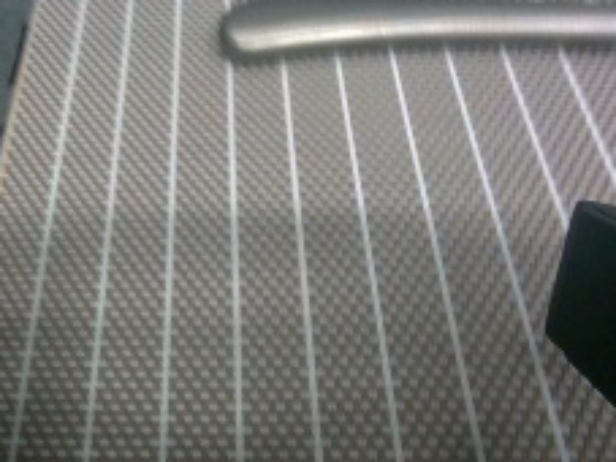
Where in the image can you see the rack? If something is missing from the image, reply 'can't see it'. can't see it
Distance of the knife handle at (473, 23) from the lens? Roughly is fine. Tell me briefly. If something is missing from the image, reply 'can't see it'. Close to 15cm.
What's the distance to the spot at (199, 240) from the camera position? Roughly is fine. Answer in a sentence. The depth is 12cm.
